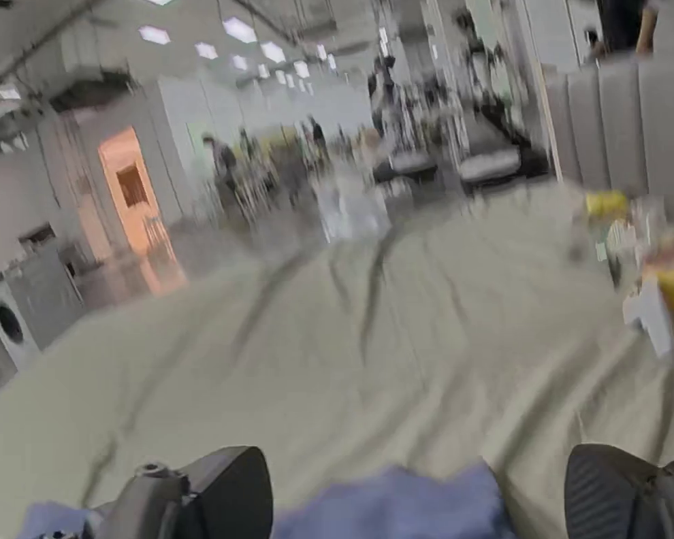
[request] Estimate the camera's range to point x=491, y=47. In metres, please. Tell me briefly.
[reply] Looks like 2.42 m.
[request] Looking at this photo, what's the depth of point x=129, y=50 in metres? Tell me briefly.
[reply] 6.53 m from the camera.
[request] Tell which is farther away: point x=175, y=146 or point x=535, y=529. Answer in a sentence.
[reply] That's point x=175, y=146.
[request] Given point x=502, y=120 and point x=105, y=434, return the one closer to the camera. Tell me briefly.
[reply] Point x=105, y=434, by the look of it.
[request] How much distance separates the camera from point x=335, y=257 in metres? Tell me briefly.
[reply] About 1.05 m from the camera.
